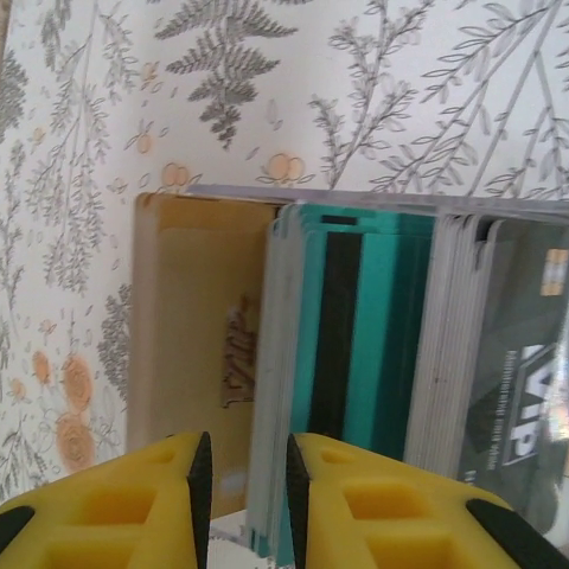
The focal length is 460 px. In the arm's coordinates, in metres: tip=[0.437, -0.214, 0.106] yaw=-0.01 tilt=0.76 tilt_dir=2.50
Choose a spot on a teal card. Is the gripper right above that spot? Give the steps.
Teal card: at (378, 331)
Going straight down, the gripper lands at: (295, 429)
Gap right in the image ≈ 0.014 m
Gap up in the image ≈ 0.022 m
Image right, in the arm's axes = (cos(yaw), sin(yaw)) = (cos(-0.01), sin(-0.01)) = (1.000, -0.010)
Image up, in the arm's axes = (-sin(yaw), cos(yaw)) = (0.010, 1.000)
Move = gap right * image right + gap up * image up = 0.014 * (1.000, -0.010) + 0.022 * (0.010, 1.000) = (0.014, 0.022) m
Target = tip + move = (0.437, -0.214) + (0.014, 0.022) = (0.451, -0.192) m
Distance to move = sqrt(0.014^2 + 0.022^2) = 0.026 m
Lined up (within 0.02 m)? 0.026 >= 0.02, so no
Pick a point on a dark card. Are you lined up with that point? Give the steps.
Dark card: at (539, 355)
Going straight down, the gripper lands at: (295, 429)
Gap right in the image ≈ 0.046 m
Gap up in the image ≈ 0.017 m
Image right, in the arm's axes = (cos(yaw), sin(yaw)) = (cos(-0.01), sin(-0.01)) = (1.000, -0.010)
Image up, in the arm's axes = (-sin(yaw), cos(yaw)) = (0.010, 1.000)
Move = gap right * image right + gap up * image up = 0.046 * (1.000, -0.010) + 0.017 * (0.010, 1.000) = (0.046, 0.017) m
Target = tip + move = (0.437, -0.214) + (0.046, 0.017) = (0.483, -0.197) m
Distance to move = sqrt(0.046^2 + 0.017^2) = 0.049 m
Lined up (within 0.02 m)? 0.049 >= 0.02, so no
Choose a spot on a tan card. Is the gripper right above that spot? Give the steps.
Tan card: at (196, 307)
Going straight down, the gripper lands at: (295, 429)
Gap right in the image ≈ -0.025 m
Gap up in the image ≈ 0.029 m
Image right, in the arm's axes = (cos(yaw), sin(yaw)) = (cos(-0.01), sin(-0.01)) = (1.000, -0.010)
Image up, in the arm's axes = (-sin(yaw), cos(yaw)) = (0.010, 1.000)
Move = gap right * image right + gap up * image up = -0.025 * (1.000, -0.010) + 0.029 * (0.010, 1.000) = (-0.025, 0.029) m
Target = tip + move = (0.437, -0.214) + (-0.025, 0.029) = (0.412, -0.185) m
Distance to move = sqrt((-0.025)^2 + 0.029^2) = 0.038 m
Lined up (within 0.02 m)? 0.038 >= 0.02, so no
